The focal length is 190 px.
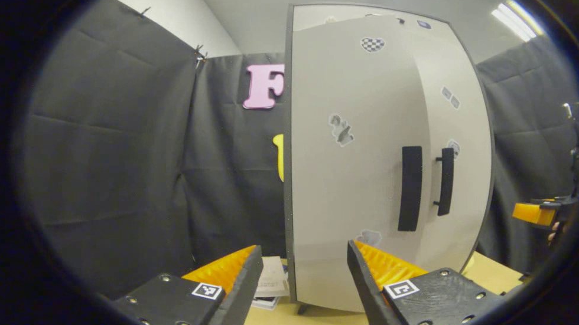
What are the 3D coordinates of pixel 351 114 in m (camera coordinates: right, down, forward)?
(0.128, -0.112, 0.361)

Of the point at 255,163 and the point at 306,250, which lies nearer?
the point at 306,250

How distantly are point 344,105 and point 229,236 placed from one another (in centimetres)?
103.8

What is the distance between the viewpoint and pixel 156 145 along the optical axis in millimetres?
837

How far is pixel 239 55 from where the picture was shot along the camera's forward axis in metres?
1.125

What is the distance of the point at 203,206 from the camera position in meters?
1.042

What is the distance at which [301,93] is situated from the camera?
14.97 inches

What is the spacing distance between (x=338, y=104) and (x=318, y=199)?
0.751 ft

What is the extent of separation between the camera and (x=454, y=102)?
1.061 ft

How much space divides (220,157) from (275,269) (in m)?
0.749

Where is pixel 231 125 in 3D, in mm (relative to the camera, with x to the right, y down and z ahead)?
(-350, -251, 1083)

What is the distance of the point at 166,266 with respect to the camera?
69.8 centimetres

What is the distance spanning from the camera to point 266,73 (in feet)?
3.597

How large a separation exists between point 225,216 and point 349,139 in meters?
0.937

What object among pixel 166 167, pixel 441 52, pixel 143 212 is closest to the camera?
pixel 441 52

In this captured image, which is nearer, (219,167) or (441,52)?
(441,52)

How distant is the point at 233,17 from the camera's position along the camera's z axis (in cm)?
176.0

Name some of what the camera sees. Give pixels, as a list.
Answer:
- shoe cabinet (334, 285)
